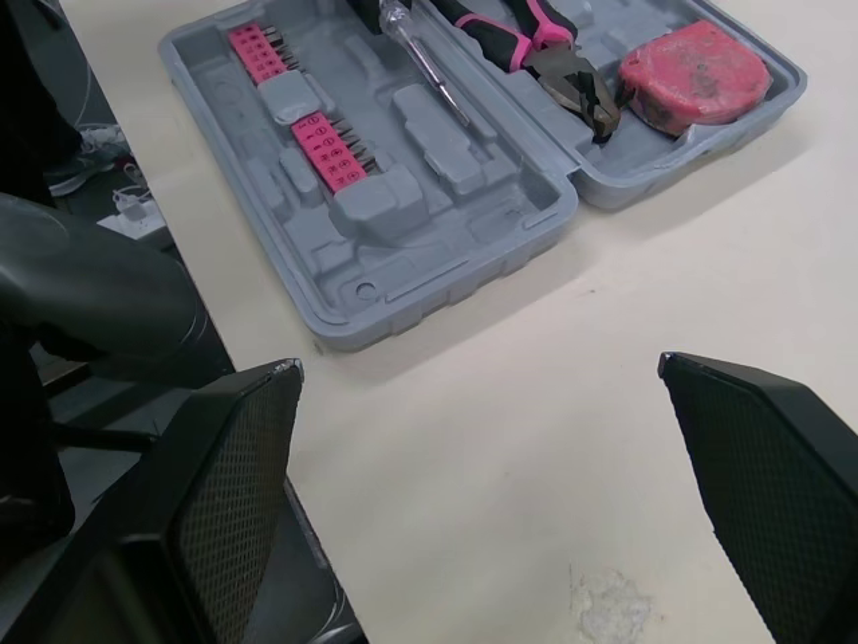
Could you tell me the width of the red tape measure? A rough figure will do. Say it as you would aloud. Six centimetres
